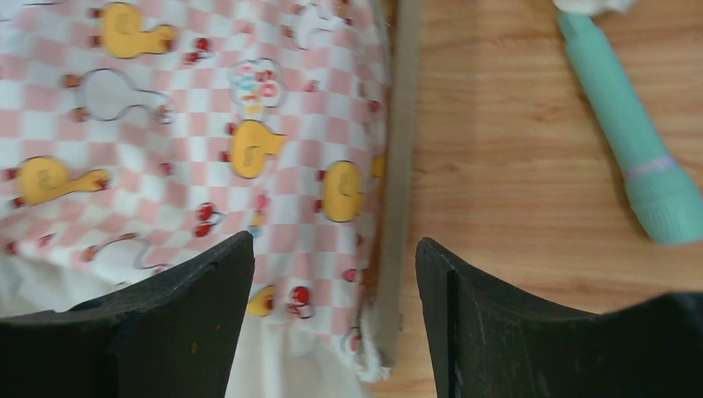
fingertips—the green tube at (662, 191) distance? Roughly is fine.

30 cm.

